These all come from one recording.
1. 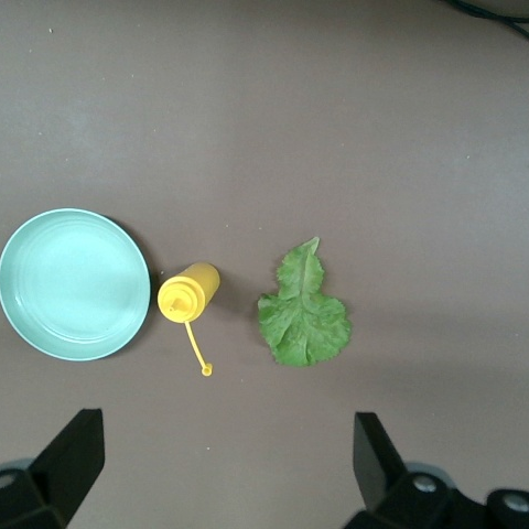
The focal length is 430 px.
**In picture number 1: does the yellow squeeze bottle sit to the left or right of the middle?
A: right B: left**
B

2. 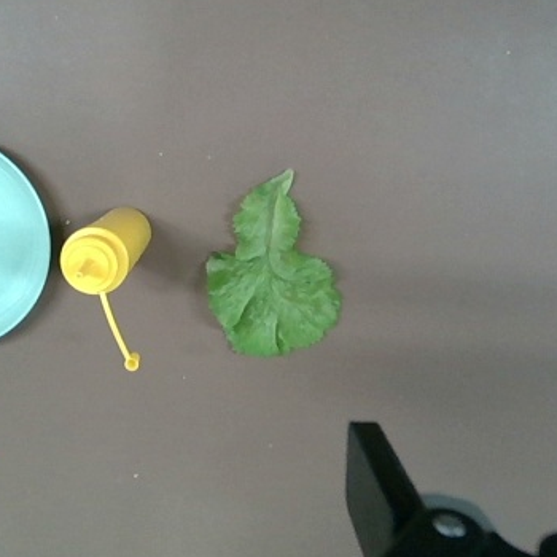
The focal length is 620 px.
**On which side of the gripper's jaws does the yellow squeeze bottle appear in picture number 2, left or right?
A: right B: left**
B

